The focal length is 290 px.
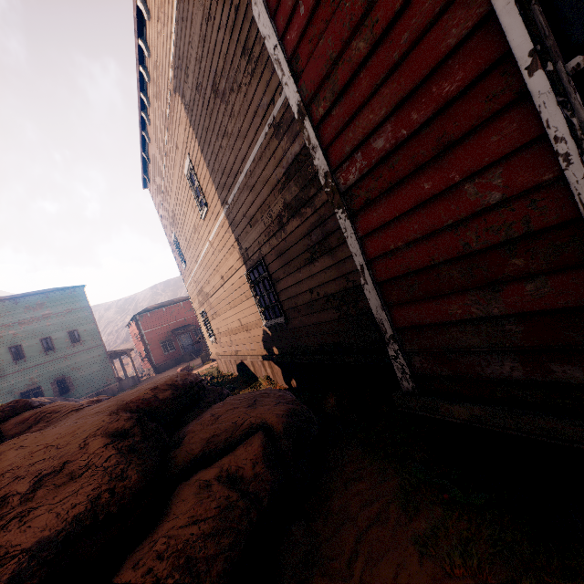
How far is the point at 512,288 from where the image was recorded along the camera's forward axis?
170 cm

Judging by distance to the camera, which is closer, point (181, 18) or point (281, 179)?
point (281, 179)

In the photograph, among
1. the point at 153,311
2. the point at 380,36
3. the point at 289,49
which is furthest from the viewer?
the point at 153,311

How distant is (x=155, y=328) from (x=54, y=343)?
934 centimetres

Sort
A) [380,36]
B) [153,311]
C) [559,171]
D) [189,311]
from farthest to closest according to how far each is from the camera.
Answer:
[189,311] > [153,311] > [380,36] > [559,171]

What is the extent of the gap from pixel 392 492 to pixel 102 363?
3206 cm

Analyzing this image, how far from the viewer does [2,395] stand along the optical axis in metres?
23.0

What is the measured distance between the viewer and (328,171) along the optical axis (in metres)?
2.62

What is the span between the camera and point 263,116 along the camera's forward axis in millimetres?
4828

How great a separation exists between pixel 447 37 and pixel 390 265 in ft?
4.64

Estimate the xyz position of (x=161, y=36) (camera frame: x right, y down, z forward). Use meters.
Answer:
(-3.40, -6.65, 7.59)

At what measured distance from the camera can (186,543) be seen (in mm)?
2189

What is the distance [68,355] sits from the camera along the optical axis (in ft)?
87.0

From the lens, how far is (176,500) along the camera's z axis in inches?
105

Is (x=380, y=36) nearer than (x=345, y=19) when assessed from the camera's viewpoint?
Yes

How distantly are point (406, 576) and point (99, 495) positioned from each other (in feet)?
8.20

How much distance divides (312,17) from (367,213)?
158 cm

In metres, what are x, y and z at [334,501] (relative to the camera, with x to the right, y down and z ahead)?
(0.46, 2.27, 3.17)

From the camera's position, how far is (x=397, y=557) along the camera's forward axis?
7.59ft

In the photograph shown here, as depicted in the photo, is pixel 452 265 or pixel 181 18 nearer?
pixel 452 265

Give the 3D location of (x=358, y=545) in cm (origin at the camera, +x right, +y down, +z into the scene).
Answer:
(58, 222, 256)

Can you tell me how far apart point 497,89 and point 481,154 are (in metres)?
0.30

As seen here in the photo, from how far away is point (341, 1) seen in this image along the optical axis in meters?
2.04
